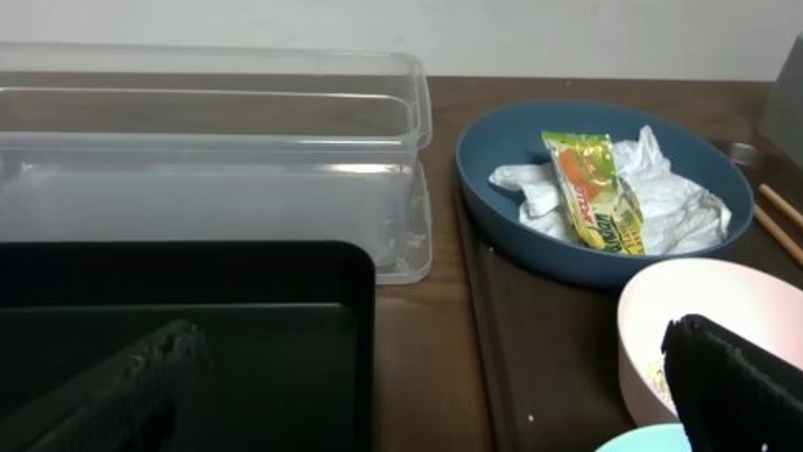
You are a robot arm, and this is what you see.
Q1. Once the photo is flipped left to right, which side of the frame holds the white bowl seen at (761,306), left or right?
A1. left

Q2. Say the black tray seen at (22,311) is blown leftward. Does it drift toward the edge or the middle of the image?
A2. the edge

Q3. If the camera panned left, would the brown tray seen at (548,337)'s distance from the centre of the view grow?
A3. yes

Q4. Is the strip of image to the left of the black tray seen at (22,311) wider than the strip to its right?
A4. no

